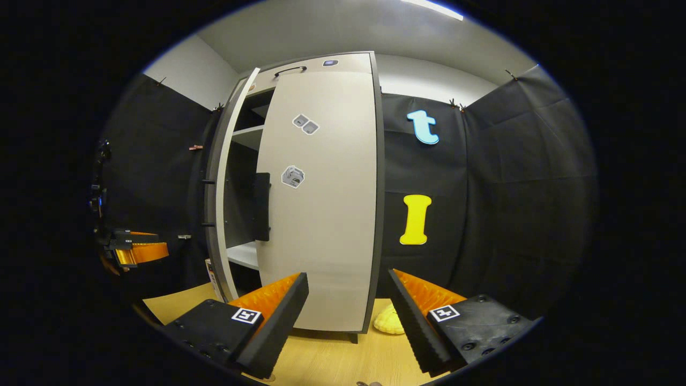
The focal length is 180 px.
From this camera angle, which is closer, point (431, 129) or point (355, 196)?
point (355, 196)

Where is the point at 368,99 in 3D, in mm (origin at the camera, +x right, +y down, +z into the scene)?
(56, -249, 324)

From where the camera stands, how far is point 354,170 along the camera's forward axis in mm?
326

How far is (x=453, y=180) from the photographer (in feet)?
2.760

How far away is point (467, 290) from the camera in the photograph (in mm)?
672

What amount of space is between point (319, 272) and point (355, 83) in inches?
19.99

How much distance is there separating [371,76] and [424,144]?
66.4cm

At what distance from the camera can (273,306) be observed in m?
0.081

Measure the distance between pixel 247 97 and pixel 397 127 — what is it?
0.781 m

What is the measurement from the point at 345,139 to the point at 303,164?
0.344 ft

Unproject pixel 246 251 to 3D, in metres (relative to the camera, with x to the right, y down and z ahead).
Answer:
(-0.326, 0.206, 0.478)

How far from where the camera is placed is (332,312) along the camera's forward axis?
330mm

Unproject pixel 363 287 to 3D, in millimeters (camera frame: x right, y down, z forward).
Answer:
(41, 219, 320)

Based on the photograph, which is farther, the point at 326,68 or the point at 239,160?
the point at 239,160

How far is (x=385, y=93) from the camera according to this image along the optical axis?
882 millimetres

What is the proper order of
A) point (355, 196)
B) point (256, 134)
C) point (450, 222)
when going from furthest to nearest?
1. point (450, 222)
2. point (256, 134)
3. point (355, 196)

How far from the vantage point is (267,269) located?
360mm

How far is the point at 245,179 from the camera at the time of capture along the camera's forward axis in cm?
57.0

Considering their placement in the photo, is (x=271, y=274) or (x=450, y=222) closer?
(x=271, y=274)

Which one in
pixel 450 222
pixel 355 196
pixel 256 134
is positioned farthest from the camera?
pixel 450 222

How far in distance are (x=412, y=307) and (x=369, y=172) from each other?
279 millimetres

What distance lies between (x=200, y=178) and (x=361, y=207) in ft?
2.053

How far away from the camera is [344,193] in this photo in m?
0.328
